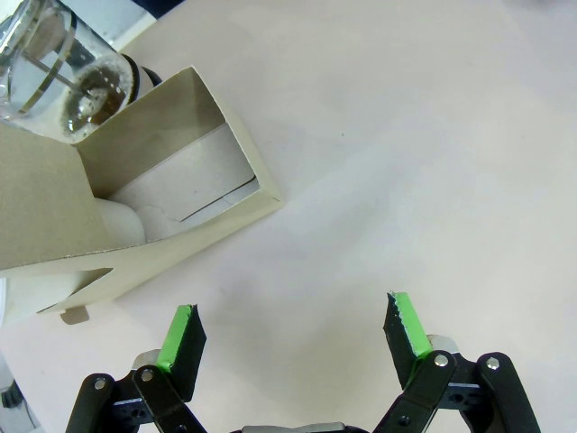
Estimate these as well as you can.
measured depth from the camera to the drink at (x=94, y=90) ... 17.0 cm
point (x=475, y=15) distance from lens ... 23.2 cm
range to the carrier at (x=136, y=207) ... 26.0 cm
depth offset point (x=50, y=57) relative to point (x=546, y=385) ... -6.9 cm
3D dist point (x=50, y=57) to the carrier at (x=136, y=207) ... 15.3 cm
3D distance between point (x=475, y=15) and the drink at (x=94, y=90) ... 32.9 cm
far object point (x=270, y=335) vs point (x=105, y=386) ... point (x=270, y=335)
